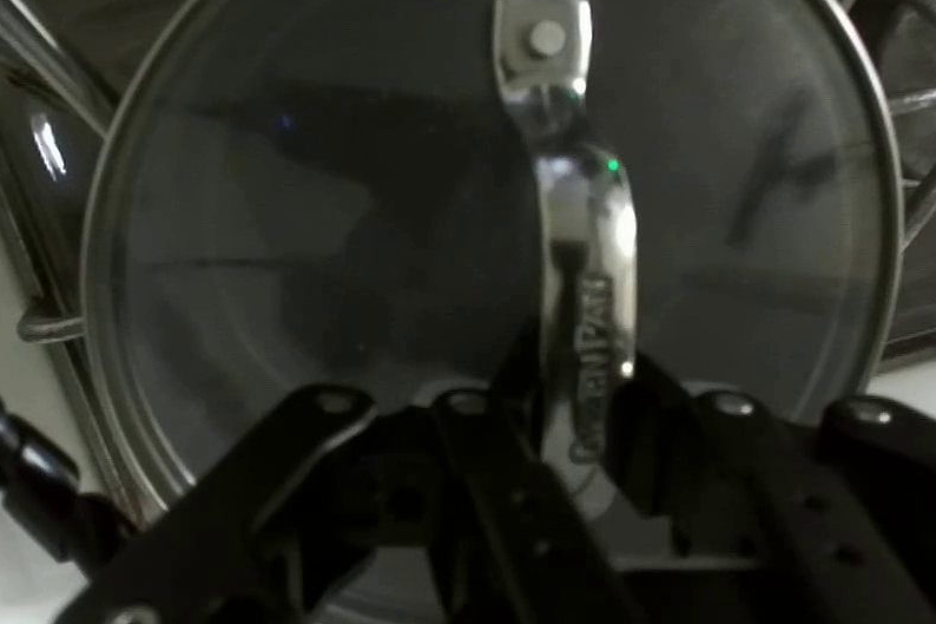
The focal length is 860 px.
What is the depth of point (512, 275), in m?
0.18
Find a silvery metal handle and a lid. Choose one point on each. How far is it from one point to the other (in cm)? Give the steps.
Silvery metal handle: pixel (541, 18), depth: about 15.6 cm
Lid: pixel (310, 254), depth: about 18.2 cm
Offset in the image plane: about 6.1 cm
Depth offset = 18.2 - 15.6 = 2.6 cm
Distance = sqrt(offset in the image plane^2 + depth offset^2) = sqrt(6.1^2 + 2.6^2) = 6.6 cm
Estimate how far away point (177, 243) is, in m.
0.18
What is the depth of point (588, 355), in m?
0.14
